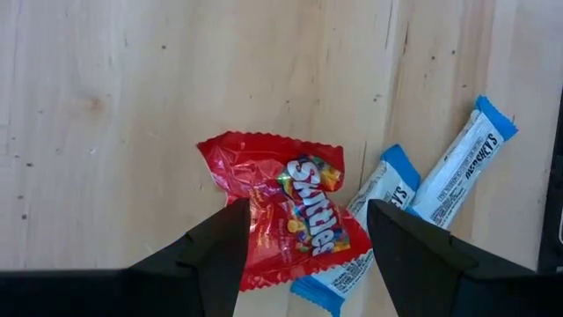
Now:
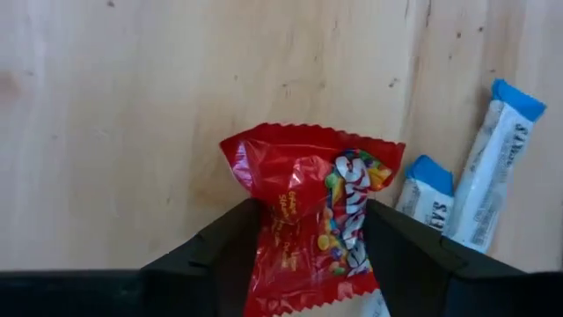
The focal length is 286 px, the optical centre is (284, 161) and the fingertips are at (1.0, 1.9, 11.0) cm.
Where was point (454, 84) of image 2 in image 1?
[430, 97]
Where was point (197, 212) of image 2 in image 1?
[219, 196]
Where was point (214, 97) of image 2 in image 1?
[233, 111]
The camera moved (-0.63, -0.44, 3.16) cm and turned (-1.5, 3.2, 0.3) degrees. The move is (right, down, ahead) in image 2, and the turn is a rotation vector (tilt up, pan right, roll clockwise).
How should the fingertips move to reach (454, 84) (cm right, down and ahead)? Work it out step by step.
In image 1: (430, 97)
Lens distortion: small
Without the rotation = (430, 97) rotated by (1.5, -3.2, -0.3) degrees = (411, 90)
Shift in x = 411 − 454 = -43 px
Pixels from centre = 411 − 284 = 127 px
Depth = (focal length × move right − pixels from centre × move ahead) ÷ shift = (286 × (-0.63) − 127 × 3.16) ÷ (-43) = (-180.18 − 401.32) ÷ (-43) = -581.5 ÷ (-43) = 13.5 cm
Right of the camera = (x − centre x) × depth ÷ focal length = (454 − 284) × 13.5 ÷ 286 = 8.0 cm
Down from the camera = (y − centre y) × depth ÷ focal length = (84 − 161) × 13.5 ÷ 286 = -3.6 cm
From the fingertips = (right, down, depth) − fingertips = (8.0, -3.6, 13.5) − (1.0, 1.9, 11.0) = (7.0, -5.5, 2.5) cm
Between the fingers? no
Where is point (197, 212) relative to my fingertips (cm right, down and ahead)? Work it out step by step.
In image 1: (219, 196)
Lens distortion: small
Without the rotation = (219, 196) rotated by (1.5, -3.2, -0.3) degrees = (202, 189)
Shift in y = 189 − 212 = -23 px
Pixels from centre = 189 − 161 = 28 px
Depth = (focal length × move down − pixels from centre × move ahead) ÷ shift = (286 × (-0.44) − 28 × 3.16) ÷ (-23) = (-125.84 − 88.48) ÷ (-23) = -214.32 ÷ (-23) = 9.3 cm
Right of the camera = (x − centre x) × depth ÷ focal length = (197 − 284) × 9.3 ÷ 286 = -2.8 cm
Down from the camera = (y − centre y) × depth ÷ focal length = (212 − 161) × 9.3 ÷ 286 = 1.7 cm
From the fingertips = (right, down, depth) − fingertips = (-2.8, 1.7, 9.3) − (1.0, 1.9, 11.0) = (-3.8, -0.2, -1.7) cm
Between the fingers? maybe
